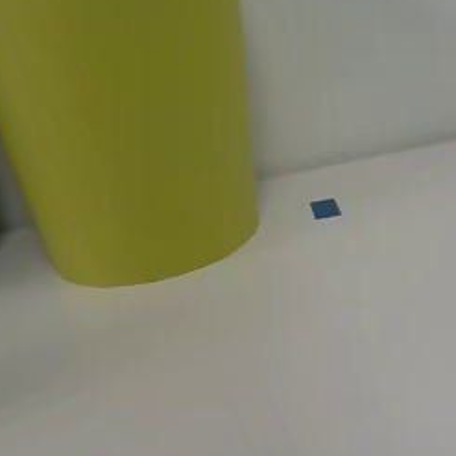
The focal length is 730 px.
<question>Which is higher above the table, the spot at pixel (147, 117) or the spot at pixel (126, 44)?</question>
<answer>spot at pixel (126, 44)</answer>
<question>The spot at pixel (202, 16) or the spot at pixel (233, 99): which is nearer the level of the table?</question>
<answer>spot at pixel (233, 99)</answer>
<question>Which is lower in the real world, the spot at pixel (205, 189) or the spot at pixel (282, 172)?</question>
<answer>spot at pixel (282, 172)</answer>
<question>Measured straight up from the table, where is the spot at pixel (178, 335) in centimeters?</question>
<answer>0.0</answer>
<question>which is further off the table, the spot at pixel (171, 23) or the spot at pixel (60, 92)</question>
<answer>spot at pixel (171, 23)</answer>
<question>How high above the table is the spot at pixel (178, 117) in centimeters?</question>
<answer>10.3</answer>
